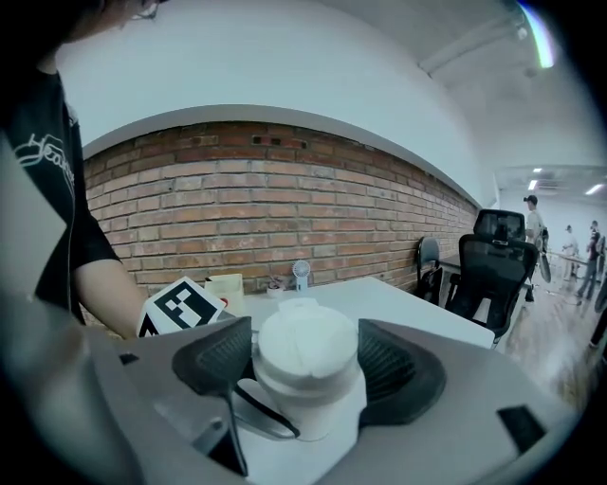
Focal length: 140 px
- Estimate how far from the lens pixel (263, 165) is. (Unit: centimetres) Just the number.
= 49.2
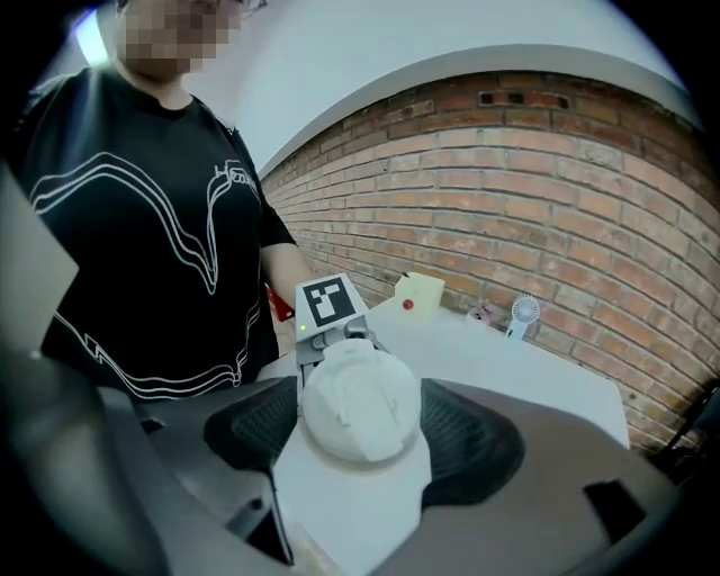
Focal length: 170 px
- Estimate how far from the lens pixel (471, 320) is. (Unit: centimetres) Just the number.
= 41.5
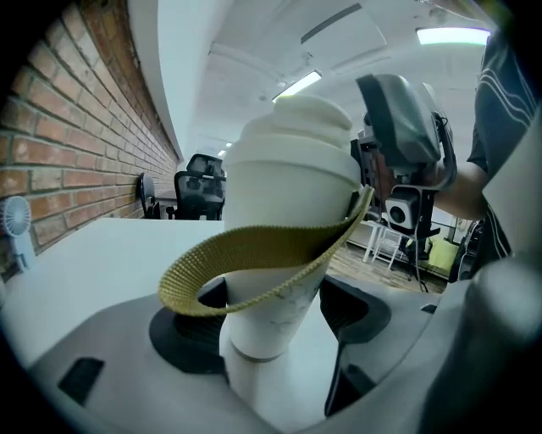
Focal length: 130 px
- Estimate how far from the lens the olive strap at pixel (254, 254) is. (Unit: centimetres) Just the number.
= 5.3
